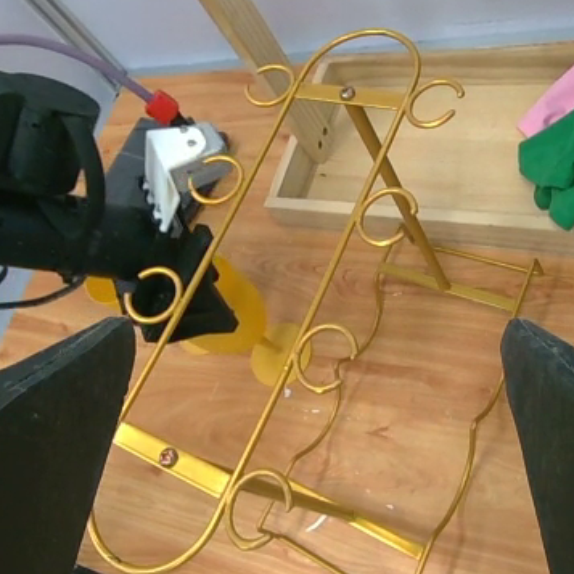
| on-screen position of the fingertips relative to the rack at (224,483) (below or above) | above |
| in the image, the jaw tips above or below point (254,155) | below |
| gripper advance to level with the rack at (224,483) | 0.026 m |
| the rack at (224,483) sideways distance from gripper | left 0.049 m |
